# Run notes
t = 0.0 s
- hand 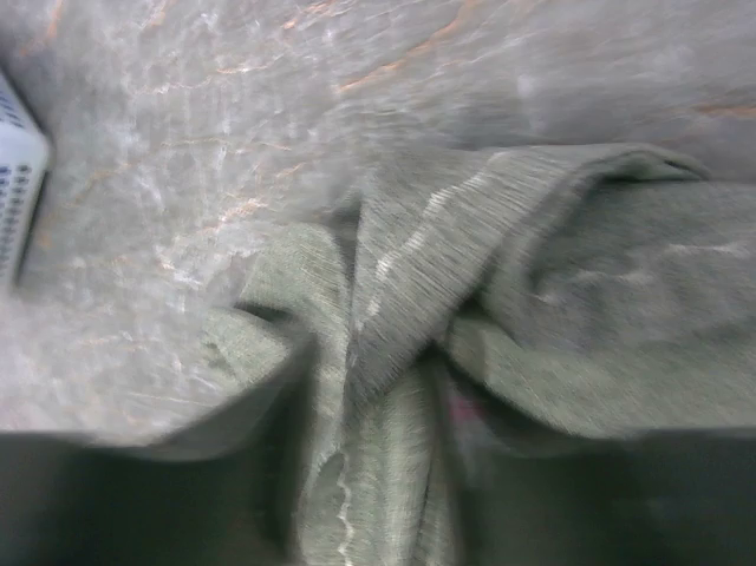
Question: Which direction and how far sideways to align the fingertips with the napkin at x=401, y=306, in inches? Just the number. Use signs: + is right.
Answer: 0.4

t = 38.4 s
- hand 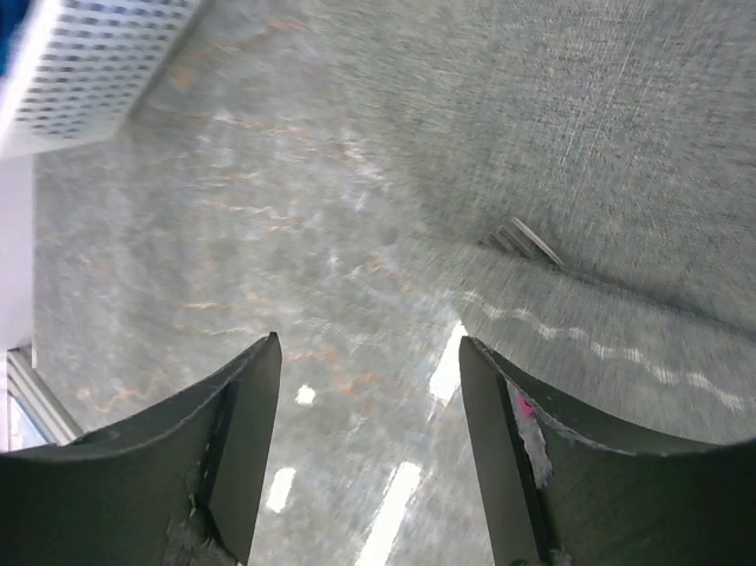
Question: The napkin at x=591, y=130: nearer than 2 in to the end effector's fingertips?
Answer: No

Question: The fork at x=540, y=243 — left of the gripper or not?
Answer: No

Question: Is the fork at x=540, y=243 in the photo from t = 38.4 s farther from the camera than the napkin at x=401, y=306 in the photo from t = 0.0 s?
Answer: Yes

